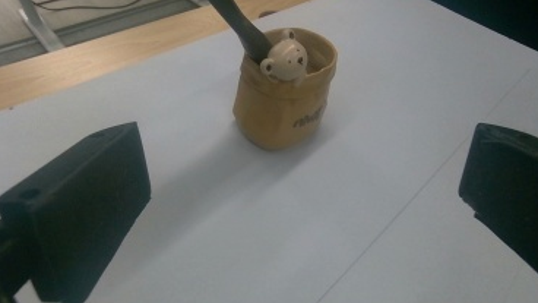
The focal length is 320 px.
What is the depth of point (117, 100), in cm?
30.3
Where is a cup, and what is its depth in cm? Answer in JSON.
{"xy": [284, 110], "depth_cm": 24.8}
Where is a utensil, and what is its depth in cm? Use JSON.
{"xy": [237, 22], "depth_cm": 20.2}
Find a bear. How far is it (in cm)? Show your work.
Location: (285, 59)
Edges: (272, 47), (304, 75)
Size in pixels = √((304 - 272)² + (75 - 47)²) = 43 px
Actual size ≈ 2.9 cm
Distance from the camera = focal length · actual size / size in pixels = 320 · 2.9 / 43 = 21.6 cm
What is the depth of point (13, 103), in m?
0.312
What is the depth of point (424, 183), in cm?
28.6
